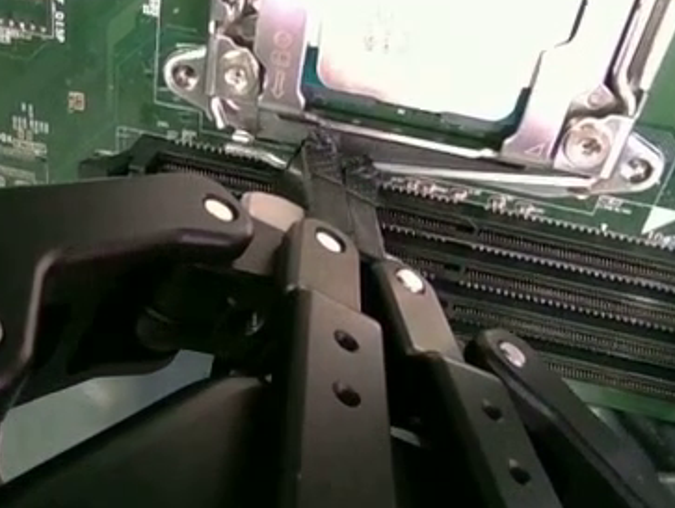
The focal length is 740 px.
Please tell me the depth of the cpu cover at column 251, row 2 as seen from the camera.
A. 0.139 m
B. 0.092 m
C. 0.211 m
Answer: A. 0.139 m
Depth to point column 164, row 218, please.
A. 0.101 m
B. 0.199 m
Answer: A. 0.101 m
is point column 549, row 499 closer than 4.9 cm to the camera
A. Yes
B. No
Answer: B. No
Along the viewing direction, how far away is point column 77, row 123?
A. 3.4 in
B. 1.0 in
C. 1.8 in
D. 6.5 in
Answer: D. 6.5 in
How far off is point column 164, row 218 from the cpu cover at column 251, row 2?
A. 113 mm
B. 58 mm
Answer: B. 58 mm
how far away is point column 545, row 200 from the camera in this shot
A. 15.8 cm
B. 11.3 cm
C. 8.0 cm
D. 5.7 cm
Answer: A. 15.8 cm
